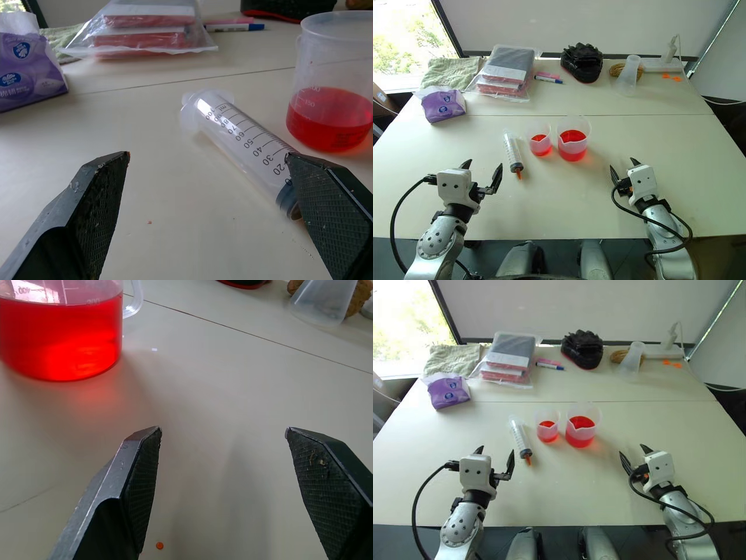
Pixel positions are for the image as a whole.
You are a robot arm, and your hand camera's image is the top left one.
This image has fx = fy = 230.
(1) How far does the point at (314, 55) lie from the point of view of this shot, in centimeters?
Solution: 15.9 cm
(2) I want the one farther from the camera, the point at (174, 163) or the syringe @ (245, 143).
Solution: The point at (174, 163)
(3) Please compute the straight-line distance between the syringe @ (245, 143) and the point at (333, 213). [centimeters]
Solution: 9.8 cm
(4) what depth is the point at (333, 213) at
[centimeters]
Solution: 6.9 cm
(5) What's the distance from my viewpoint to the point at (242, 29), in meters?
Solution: 0.475 m
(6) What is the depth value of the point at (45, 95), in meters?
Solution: 0.307 m
